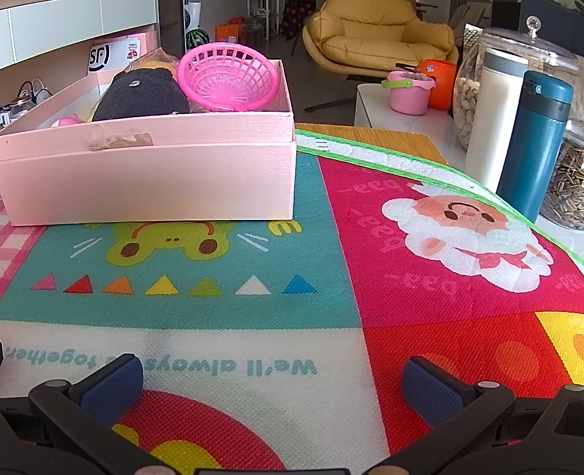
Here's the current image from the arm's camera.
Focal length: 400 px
(1) For this image, determine the depth of the point at x=288, y=355.
Solution: 15.8 cm
(2) If you measured from the camera, would the point at x=135, y=411 or the point at x=333, y=296 be closer?
Solution: The point at x=135, y=411
(3) How much greater is the camera distance to the point at x=539, y=55 than to the point at x=100, y=233?
Solution: 31.9 cm
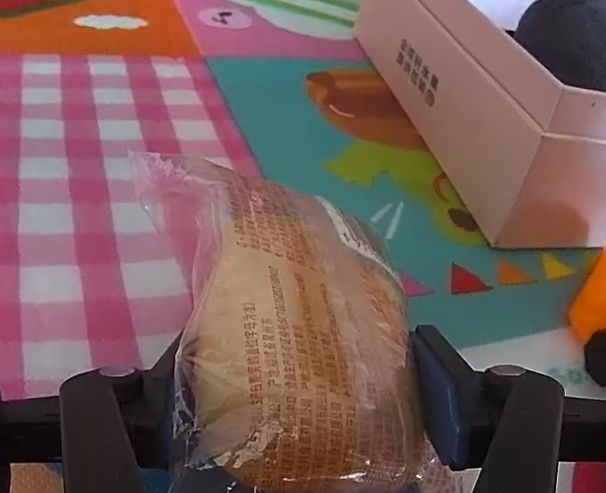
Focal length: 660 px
(4) For this image, determine the depth of the point at x=232, y=15.
Solution: 36.4 cm
(5) If you measured from the camera, would the point at x=136, y=145 or the point at x=411, y=305 be closer?
Solution: The point at x=411, y=305
(6) How much greater is the camera distance to the point at x=264, y=103 than to the point at x=238, y=379?
Solution: 17.9 cm
